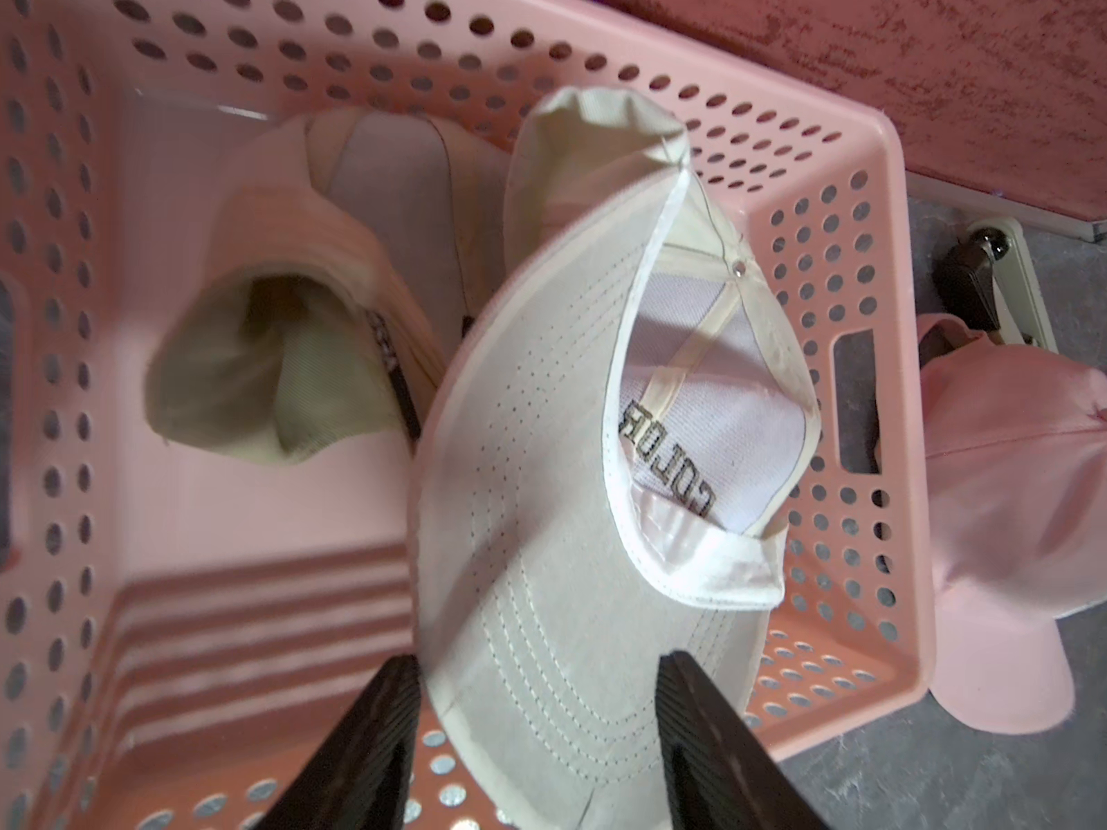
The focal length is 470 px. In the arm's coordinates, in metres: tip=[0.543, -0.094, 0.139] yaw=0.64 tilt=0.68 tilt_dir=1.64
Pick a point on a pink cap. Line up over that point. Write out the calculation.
Pink cap: pixel (1048, 517)
Spot straight below the gripper: (428, 558)
Error right in the image ≈ 0.329 m
Error up in the image ≈ 0.008 m
Image right, in the arm's axes = (cos(yaw), sin(yaw)) = (cos(0.64), sin(0.64)) = (0.802, 0.597)
Image up, in the arm's axes = (-sin(yaw), cos(yaw)) = (-0.597, 0.802)
Move = error right × image right + error up × image up = 0.329 × (0.802, 0.597) + 0.008 × (-0.597, 0.802) = (0.259, 0.203) m
New position = tip + move = (0.543, -0.094) + (0.259, 0.203) = (0.802, 0.109) m
Distance to move = √(0.259² + 0.203²) = 0.329 m
Already lined up (within 0.02 m)? 0.329 ≥ 0.02, so no
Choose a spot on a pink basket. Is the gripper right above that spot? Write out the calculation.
Pink basket: pixel (121, 684)
Spot straight below the gripper: (428, 558)
Error right in the image ≈ -0.105 m
Error up in the image ≈ -0.032 m
Image right, in the arm's axes = (cos(yaw), sin(yaw)) = (cos(0.64), sin(0.64)) = (0.802, 0.597)
Image up, in the arm's axes = (-sin(yaw), cos(yaw)) = (-0.597, 0.802)
Move = error right × image right + error up × image up = -0.105 × (0.802, 0.597) + (-0.032) × (-0.597, 0.802) = (-0.065, -0.088) m
New position = tip + move = (0.543, -0.094) + (-0.065, -0.088) = (0.478, -0.182) m
Distance to move = √((-0.065)² + (-0.088)²) = 0.109 m
Lined up (within 0.02 m)? 0.109 ≥ 0.02, so no
